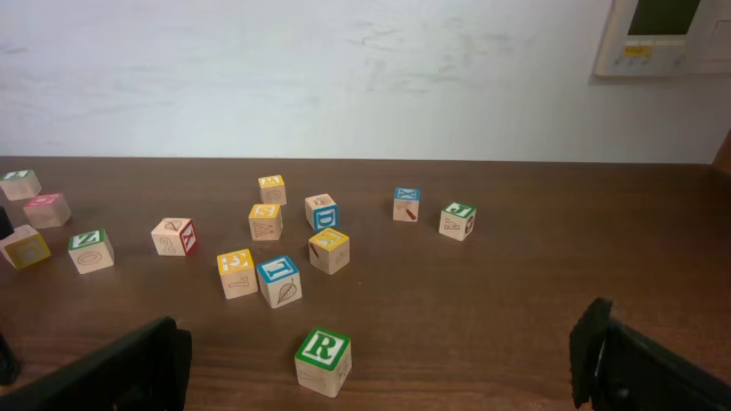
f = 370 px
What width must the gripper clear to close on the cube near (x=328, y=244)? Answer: 1.6 inches
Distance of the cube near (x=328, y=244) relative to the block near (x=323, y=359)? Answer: 5.1 inches
